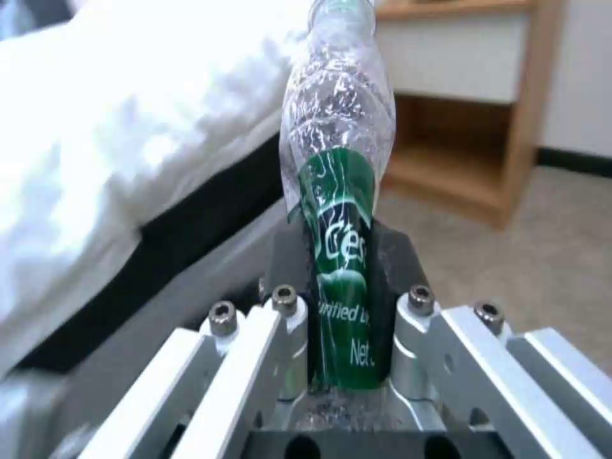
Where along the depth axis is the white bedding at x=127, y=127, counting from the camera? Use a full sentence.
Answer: The z-distance from the camera to the white bedding at x=127, y=127 is 0.505 metres.
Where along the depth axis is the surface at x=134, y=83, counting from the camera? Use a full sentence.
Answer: The z-distance from the camera to the surface at x=134, y=83 is 0.511 metres.
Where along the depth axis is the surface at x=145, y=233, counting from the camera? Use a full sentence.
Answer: The z-distance from the camera to the surface at x=145, y=233 is 0.603 metres.
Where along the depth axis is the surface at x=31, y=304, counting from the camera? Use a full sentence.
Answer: The z-distance from the camera to the surface at x=31, y=304 is 0.449 metres.
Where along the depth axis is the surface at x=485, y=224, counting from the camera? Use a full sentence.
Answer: The z-distance from the camera to the surface at x=485, y=224 is 0.880 metres.
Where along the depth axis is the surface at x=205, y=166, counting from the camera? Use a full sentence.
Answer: The z-distance from the camera to the surface at x=205, y=166 is 0.637 metres.
